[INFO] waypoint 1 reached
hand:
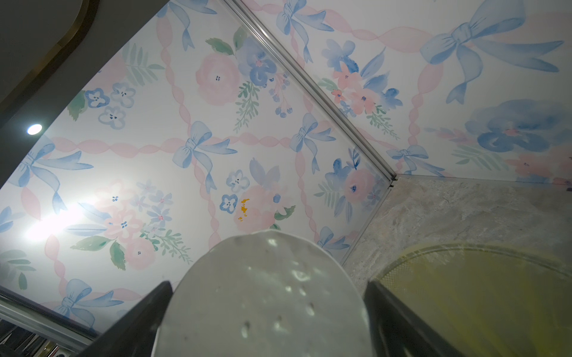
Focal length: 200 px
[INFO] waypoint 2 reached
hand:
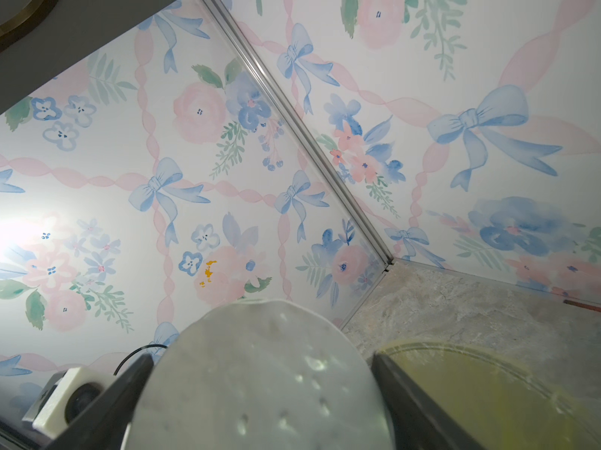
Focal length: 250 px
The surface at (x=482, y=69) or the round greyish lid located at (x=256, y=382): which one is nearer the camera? round greyish lid located at (x=256, y=382)
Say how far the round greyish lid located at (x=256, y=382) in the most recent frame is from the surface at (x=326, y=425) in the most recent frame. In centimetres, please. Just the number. 2.3
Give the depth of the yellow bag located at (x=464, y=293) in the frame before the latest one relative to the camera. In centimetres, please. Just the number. 25.5
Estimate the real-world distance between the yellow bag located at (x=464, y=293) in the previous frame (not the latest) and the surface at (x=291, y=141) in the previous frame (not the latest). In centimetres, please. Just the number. 56.0
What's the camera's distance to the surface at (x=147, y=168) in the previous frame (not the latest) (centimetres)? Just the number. 56.4
